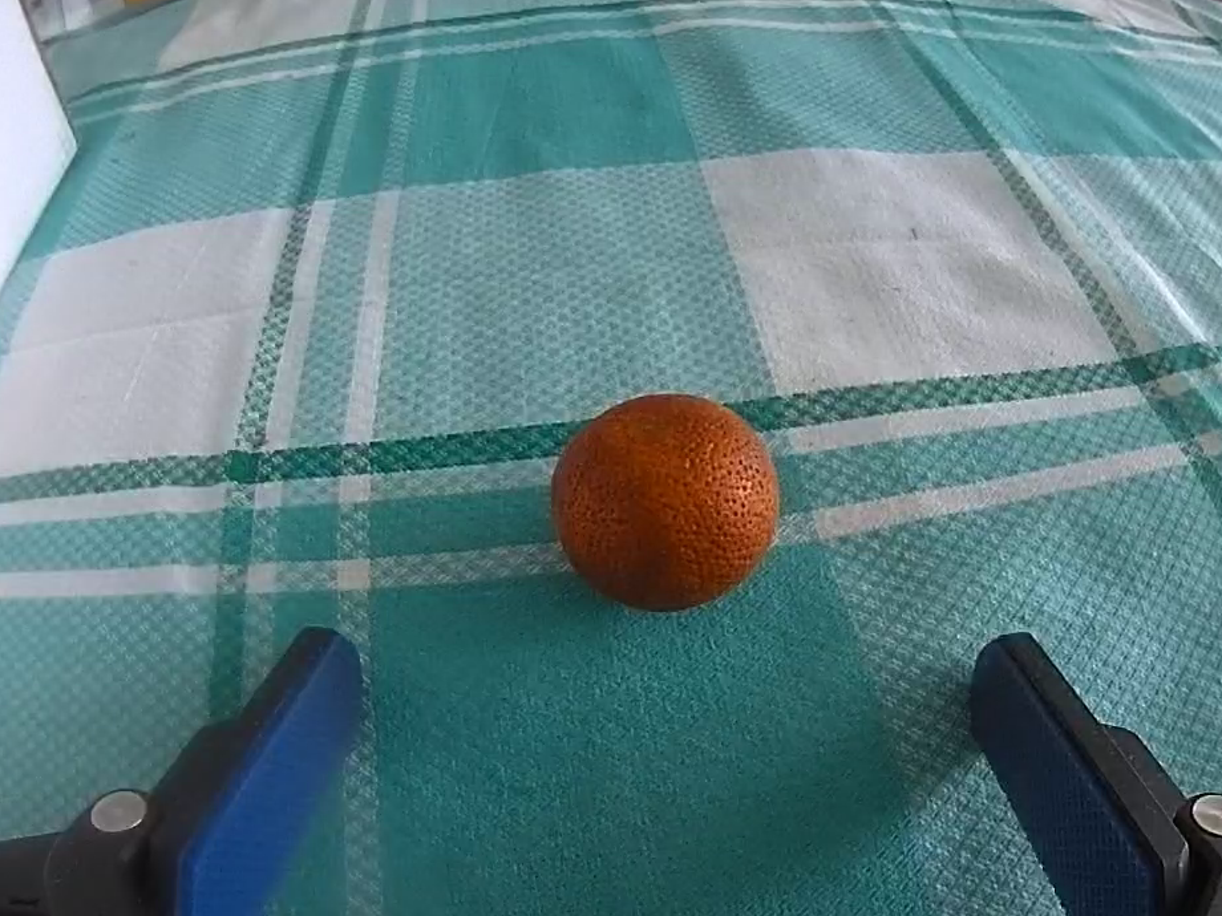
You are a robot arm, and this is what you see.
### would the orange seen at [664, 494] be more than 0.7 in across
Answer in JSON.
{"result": true}

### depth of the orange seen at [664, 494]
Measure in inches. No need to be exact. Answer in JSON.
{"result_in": 4}

